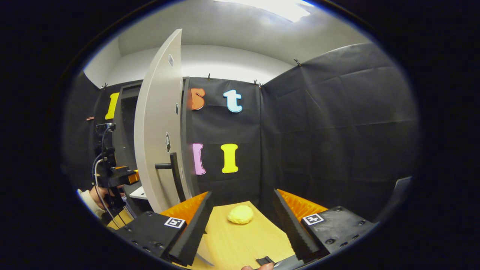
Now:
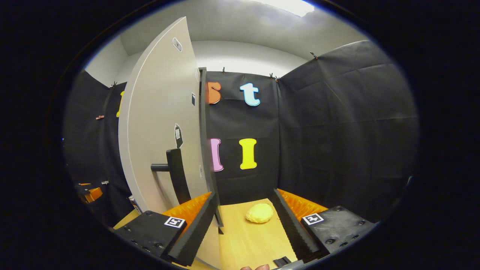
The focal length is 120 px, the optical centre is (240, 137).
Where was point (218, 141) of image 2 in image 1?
[200, 146]
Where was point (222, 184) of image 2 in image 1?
[204, 187]
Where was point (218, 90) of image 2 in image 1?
[202, 96]
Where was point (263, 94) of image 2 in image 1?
[246, 100]
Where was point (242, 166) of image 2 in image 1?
[224, 170]
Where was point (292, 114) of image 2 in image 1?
[273, 120]
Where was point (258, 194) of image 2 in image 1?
[240, 196]
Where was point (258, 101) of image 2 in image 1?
[240, 107]
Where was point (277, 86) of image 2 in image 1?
[260, 92]
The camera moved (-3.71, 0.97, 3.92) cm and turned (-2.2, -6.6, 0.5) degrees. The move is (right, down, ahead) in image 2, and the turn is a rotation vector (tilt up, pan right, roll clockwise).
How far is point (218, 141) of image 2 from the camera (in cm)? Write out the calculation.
In image 1: (200, 146)
Lens distortion: small
With the camera's turn undone = (200, 146) rotated by (2.2, 6.6, -0.5) degrees = (215, 141)
Disparity in x = 215 - 218 = -3 px, too small to triangulate
Estimated depth ≈ 92.3 cm
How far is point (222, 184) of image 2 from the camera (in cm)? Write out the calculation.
In image 1: (204, 187)
Lens distortion: too large to triangulate
Estimated depth ≈ 92.8 cm
